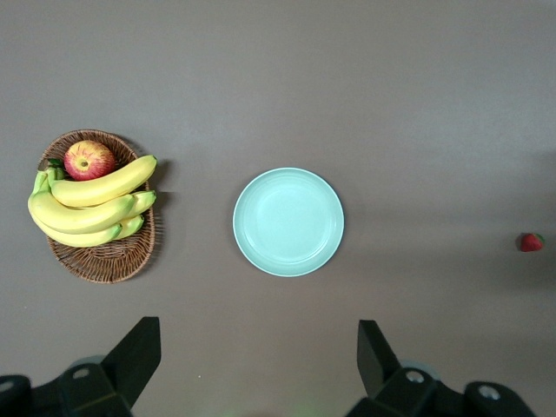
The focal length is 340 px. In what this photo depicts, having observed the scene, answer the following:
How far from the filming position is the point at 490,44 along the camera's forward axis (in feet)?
1.894

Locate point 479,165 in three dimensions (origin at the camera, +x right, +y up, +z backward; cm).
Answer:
(36.1, 8.5, -60.6)

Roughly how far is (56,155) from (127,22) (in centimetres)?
26.7

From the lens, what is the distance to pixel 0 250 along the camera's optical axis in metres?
0.654

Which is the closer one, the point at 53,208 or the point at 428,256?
the point at 53,208

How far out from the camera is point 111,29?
0.590 metres

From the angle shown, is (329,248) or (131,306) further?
(131,306)

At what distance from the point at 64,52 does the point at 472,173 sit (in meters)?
0.766

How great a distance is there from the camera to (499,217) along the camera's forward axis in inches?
24.31

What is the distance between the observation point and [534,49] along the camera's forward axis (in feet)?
1.891

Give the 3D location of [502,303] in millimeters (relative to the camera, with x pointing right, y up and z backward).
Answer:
(425, -175, -640)

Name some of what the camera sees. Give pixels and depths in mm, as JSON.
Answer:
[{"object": "pale mint plate", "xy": [288, 222], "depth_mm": 624}, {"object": "brown wicker basket", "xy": [102, 260], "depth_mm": 640}]

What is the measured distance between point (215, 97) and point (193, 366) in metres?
0.526

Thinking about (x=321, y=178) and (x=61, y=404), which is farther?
(x=321, y=178)

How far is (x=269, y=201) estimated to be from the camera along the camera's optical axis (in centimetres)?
62.0

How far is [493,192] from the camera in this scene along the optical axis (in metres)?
0.612

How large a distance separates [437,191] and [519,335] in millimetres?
330

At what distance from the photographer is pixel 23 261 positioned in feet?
2.151
